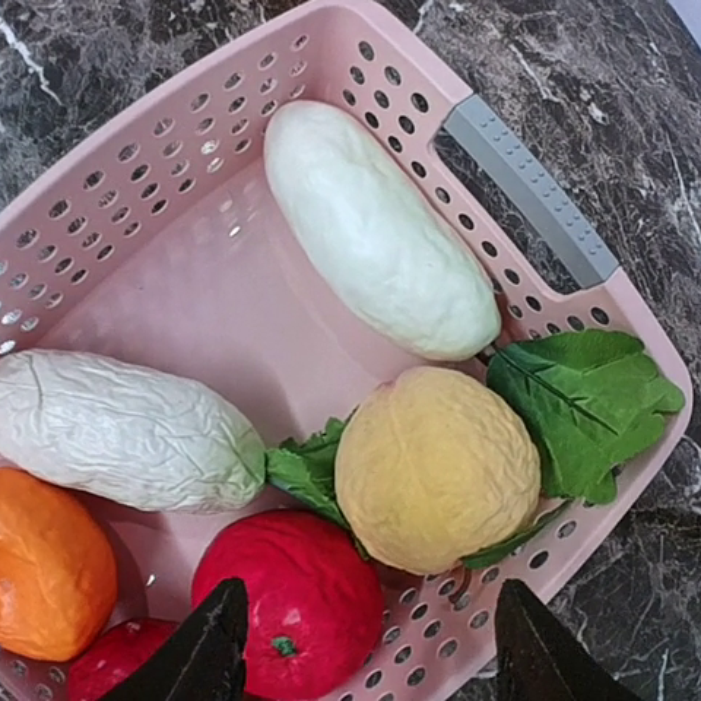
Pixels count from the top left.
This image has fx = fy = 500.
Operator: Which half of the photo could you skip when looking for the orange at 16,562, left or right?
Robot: Right
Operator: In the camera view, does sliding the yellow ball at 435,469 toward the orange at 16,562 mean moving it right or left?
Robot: Left
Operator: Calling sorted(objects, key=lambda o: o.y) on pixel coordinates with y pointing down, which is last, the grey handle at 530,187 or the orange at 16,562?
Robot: The orange
